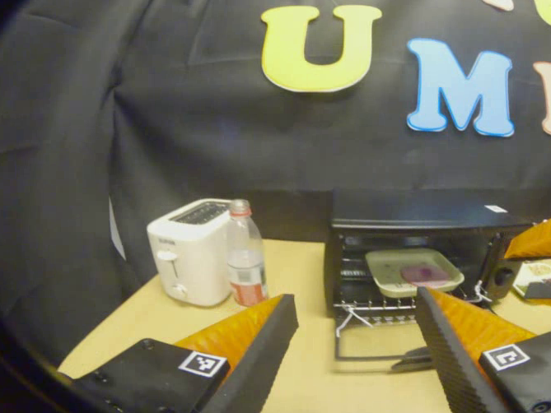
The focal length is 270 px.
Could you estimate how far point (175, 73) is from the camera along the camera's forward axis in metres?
0.70

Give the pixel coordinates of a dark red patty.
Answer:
(413, 270)

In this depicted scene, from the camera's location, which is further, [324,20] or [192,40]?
[192,40]

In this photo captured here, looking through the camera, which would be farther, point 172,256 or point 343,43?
point 343,43

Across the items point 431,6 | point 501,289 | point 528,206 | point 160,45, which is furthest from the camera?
point 160,45

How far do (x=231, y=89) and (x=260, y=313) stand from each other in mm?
708

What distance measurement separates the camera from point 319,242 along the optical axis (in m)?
0.75

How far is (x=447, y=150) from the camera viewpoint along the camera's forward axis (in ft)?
1.97

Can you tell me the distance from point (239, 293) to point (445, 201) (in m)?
0.44

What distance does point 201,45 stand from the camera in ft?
2.19

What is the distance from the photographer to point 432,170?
0.63 metres

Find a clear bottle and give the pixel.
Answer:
[244,263]

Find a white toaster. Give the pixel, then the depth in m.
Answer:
(189,251), 0.417 m

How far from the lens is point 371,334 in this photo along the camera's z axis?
14.66 inches

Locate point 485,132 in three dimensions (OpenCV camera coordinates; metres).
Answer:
(0.595, -0.234, 0.552)

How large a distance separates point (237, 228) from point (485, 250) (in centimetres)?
41.6

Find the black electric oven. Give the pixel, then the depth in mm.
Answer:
(424, 214), 376 mm

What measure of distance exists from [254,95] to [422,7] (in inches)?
24.44

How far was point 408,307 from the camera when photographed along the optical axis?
0.38 m

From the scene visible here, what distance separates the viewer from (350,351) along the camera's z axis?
0.34 m

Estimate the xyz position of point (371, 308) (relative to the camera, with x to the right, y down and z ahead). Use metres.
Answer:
(0.152, 0.207, 0.405)
